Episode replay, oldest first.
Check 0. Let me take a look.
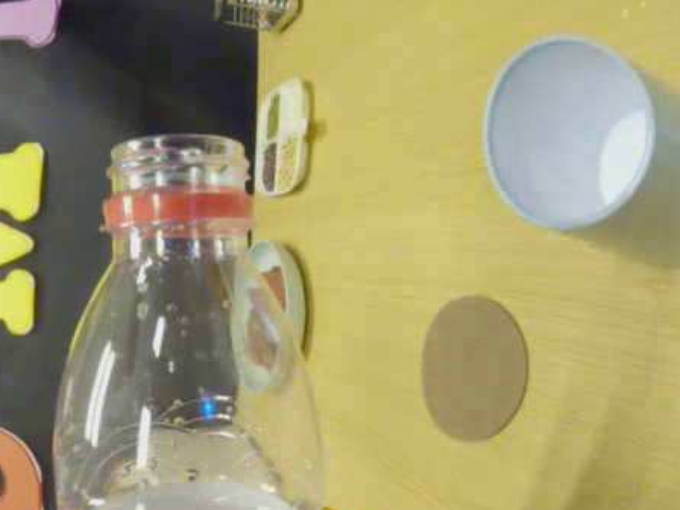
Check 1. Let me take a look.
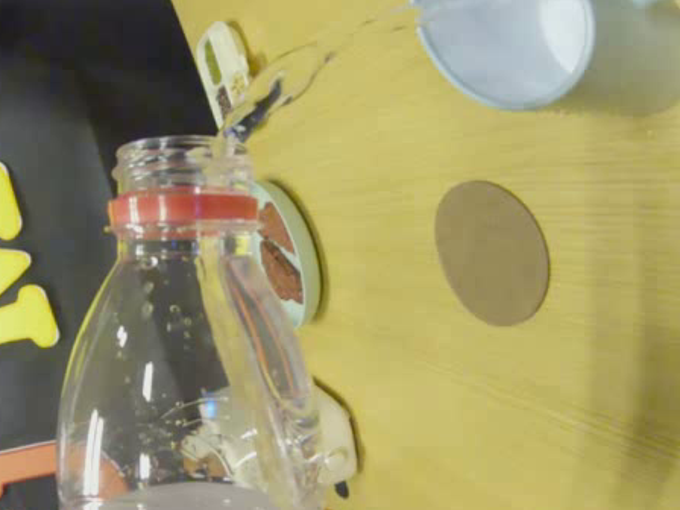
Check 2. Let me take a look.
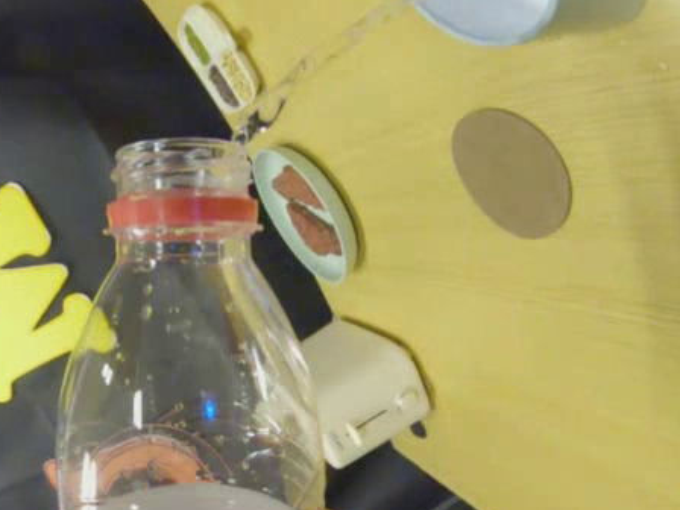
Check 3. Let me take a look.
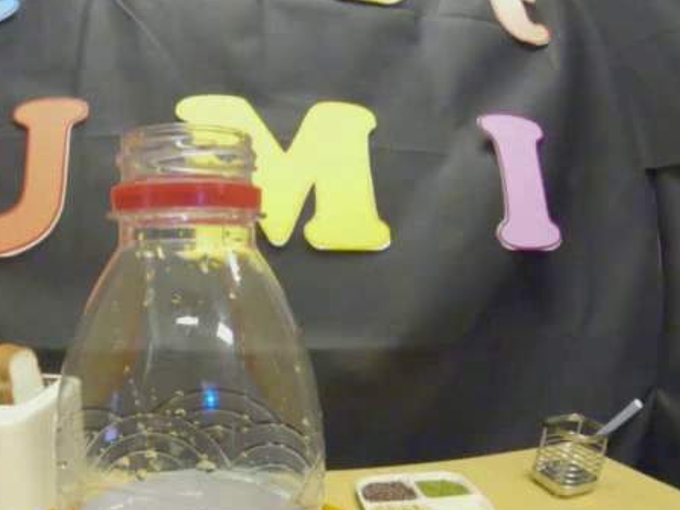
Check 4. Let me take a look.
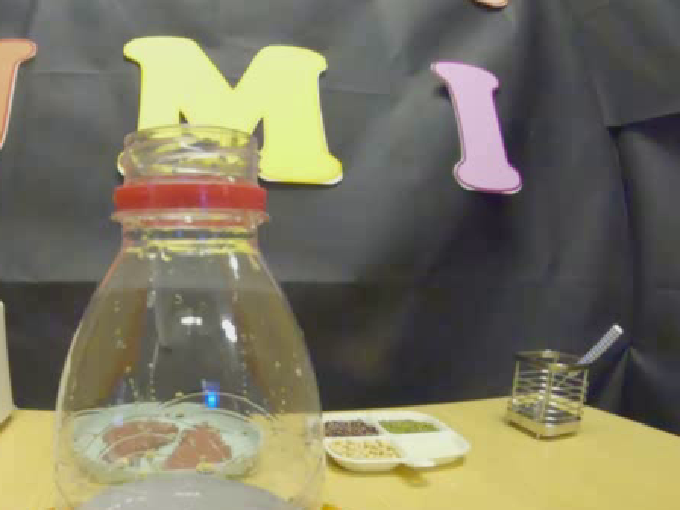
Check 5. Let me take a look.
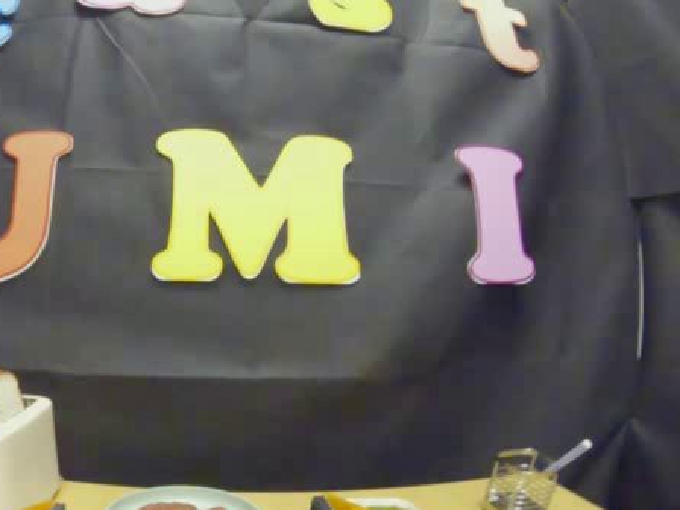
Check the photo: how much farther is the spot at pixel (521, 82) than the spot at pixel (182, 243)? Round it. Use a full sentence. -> From the viewpoint, the spot at pixel (521, 82) is farther than the spot at pixel (182, 243) by approximately 0.27 m.
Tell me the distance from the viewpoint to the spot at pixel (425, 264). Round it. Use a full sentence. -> From the lens, the spot at pixel (425, 264) is about 0.84 m away.
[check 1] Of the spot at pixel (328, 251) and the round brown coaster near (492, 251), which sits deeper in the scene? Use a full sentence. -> Comparing how far the spot at pixel (328, 251) and the round brown coaster near (492, 251) are from the camera, the farther is the spot at pixel (328, 251).
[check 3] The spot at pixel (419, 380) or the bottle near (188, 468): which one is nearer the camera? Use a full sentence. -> Comparing the spot at pixel (419, 380) with the bottle near (188, 468), the nearer to the camera is the bottle near (188, 468).
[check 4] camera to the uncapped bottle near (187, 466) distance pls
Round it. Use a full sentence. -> The estimated depth of the uncapped bottle near (187, 466) from the camera is 0.08 m.
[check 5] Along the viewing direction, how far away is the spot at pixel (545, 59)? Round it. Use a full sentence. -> The spot at pixel (545, 59) has a depth from the camera of 1.04 m.
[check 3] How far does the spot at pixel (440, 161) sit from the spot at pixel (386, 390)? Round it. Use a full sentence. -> The real-world distance between the spot at pixel (386, 390) and the spot at pixel (440, 161) is approximately 0.44 m.
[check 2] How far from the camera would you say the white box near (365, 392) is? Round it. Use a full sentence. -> The white box near (365, 392) lies at roughly 0.57 m from the camera.
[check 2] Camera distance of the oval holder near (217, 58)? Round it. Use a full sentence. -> By my estimate, the oval holder near (217, 58) is 0.58 m from the camera.
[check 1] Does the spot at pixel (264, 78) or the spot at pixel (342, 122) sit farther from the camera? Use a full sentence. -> Of the spot at pixel (264, 78) and the spot at pixel (342, 122), the camera is farther from the spot at pixel (264, 78).
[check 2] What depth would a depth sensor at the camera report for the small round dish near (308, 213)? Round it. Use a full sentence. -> The z-distance from the camera to the small round dish near (308, 213) is 0.63 m.
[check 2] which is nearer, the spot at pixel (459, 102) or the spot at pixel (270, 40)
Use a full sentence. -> Comparing how far the spot at pixel (459, 102) and the spot at pixel (270, 40) are from the camera, the nearer is the spot at pixel (459, 102).
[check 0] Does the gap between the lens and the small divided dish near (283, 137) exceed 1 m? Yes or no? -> no
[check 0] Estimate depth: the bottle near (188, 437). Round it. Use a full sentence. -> By my estimate, the bottle near (188, 437) is 0.08 m from the camera.
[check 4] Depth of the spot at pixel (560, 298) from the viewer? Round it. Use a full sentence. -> Looking through the camera, the spot at pixel (560, 298) is about 0.90 m away.
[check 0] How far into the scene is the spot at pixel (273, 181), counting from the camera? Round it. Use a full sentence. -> Looking through the camera, the spot at pixel (273, 181) is about 0.65 m away.
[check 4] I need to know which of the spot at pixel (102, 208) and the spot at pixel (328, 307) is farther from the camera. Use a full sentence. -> Of the spot at pixel (102, 208) and the spot at pixel (328, 307), the camera is farther from the spot at pixel (328, 307).
